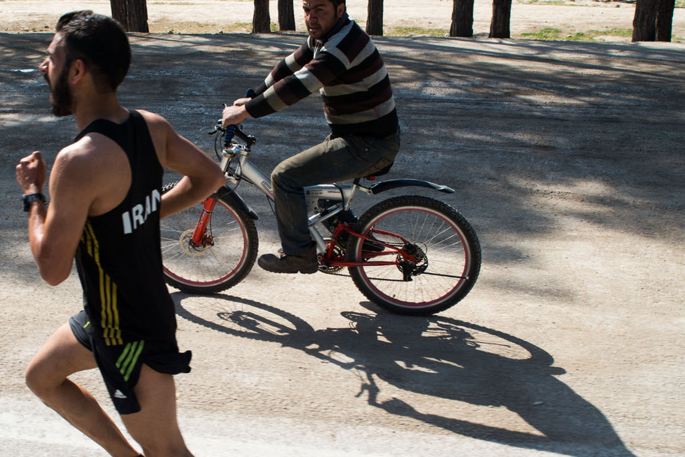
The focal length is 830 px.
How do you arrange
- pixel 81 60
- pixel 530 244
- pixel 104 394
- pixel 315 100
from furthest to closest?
pixel 315 100
pixel 530 244
pixel 104 394
pixel 81 60

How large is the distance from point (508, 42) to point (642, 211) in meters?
9.78

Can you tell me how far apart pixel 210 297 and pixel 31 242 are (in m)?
3.16

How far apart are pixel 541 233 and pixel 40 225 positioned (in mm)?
4859

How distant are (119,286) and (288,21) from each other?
60.0ft

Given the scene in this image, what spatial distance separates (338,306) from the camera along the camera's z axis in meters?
5.25

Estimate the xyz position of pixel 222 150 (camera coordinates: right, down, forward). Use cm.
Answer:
(-76, -49, 523)

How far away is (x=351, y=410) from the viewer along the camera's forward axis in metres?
4.03

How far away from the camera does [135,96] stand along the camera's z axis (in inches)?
419

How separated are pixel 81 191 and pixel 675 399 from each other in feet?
10.4

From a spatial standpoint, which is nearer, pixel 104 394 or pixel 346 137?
pixel 104 394

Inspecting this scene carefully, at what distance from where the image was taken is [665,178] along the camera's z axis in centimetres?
800

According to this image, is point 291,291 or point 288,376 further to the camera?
point 291,291

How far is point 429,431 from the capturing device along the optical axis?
3.88m

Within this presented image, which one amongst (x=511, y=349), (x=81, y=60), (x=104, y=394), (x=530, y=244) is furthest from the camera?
(x=530, y=244)

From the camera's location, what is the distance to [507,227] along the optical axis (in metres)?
6.74

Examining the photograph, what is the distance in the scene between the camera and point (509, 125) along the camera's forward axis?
9.66m

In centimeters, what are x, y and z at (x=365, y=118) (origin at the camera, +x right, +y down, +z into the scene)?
(12, -63, 491)

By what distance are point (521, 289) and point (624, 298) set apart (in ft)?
1.99

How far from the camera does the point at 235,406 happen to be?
13.0ft

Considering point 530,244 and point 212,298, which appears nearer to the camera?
point 212,298

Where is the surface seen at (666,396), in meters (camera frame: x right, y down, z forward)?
(1.56, 0.83, 4.29)

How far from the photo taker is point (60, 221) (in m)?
2.32
